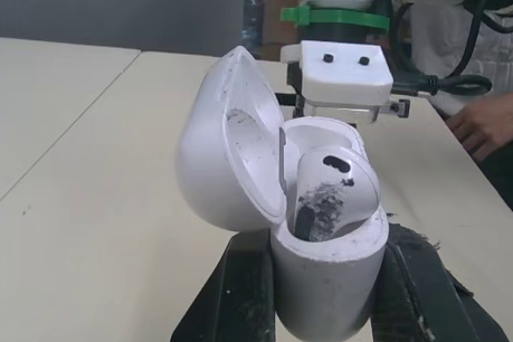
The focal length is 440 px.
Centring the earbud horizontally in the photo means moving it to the left.
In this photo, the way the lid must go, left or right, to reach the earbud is right.
